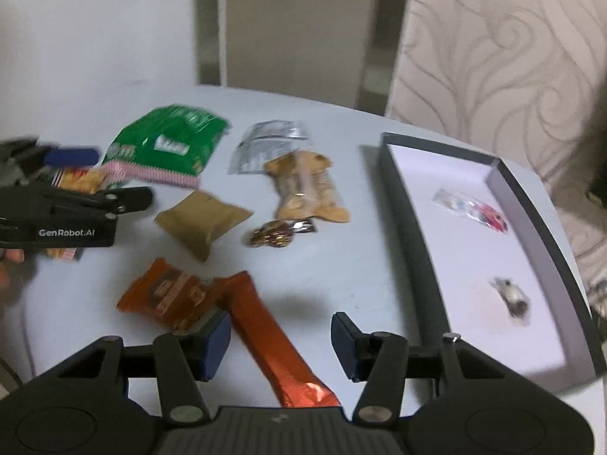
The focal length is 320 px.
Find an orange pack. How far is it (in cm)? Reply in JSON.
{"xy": [167, 295], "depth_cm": 20.7}
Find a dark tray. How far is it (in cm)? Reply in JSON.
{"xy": [547, 250], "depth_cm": 24.5}
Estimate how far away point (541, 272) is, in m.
0.250
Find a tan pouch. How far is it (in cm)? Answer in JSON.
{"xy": [201, 222], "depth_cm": 25.3}
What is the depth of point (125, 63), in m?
0.589
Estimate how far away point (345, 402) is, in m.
0.183
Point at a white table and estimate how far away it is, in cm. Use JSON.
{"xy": [351, 276], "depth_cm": 25.0}
